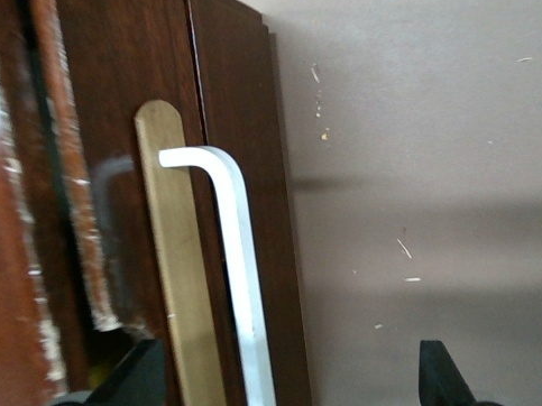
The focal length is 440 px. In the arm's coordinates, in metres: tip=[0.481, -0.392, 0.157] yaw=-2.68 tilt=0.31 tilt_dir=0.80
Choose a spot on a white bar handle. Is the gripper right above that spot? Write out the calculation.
White bar handle: pixel (238, 249)
Going straight down, the gripper lands at: (371, 228)
Offset right in the image ~ -0.026 m
Offset up in the image ~ 0.035 m, ignoring height (the point only appears below the landing spot because of the viewpoint)
Image right, in the arm's axes = (cos(yaw), sin(yaw)) = (cos(-2.68), sin(-2.68)) = (-0.895, -0.445)
Image up, in the arm's axes = (-sin(yaw), cos(yaw)) = (0.445, -0.895)
Move = offset right * image right + offset up * image up = -0.026 * (-0.895, -0.445) + 0.035 * (0.445, -0.895) = (0.039, -0.020) m
New position = tip + move = (0.481, -0.392) + (0.039, -0.020) = (0.520, -0.412) m
Distance to move = sqrt(0.039**2 + (-0.020)**2) = 0.044 m
Lined up (within 0.02 m)? 0.044 >= 0.02, so no
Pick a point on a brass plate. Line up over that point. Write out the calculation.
Brass plate: pixel (176, 249)
Going straight down, the gripper lands at: (371, 228)
Offset right in the image ~ -0.054 m
Offset up in the image ~ 0.033 m, ignoring height (the point only appears below the landing spot because of the viewpoint)
Image right, in the arm's axes = (cos(yaw), sin(yaw)) = (cos(-2.68), sin(-2.68)) = (-0.895, -0.445)
Image up, in the arm's axes = (-sin(yaw), cos(yaw)) = (0.445, -0.895)
Move = offset right * image right + offset up * image up = -0.054 * (-0.895, -0.445) + 0.033 * (0.445, -0.895) = (0.063, -0.006) m
New position = tip + move = (0.481, -0.392) + (0.063, -0.006) = (0.544, -0.398) m
Distance to move = sqrt(0.063**2 + (-0.006)**2) = 0.063 m
Lined up before moving (within 0.02 m)? 0.063 >= 0.02, so no
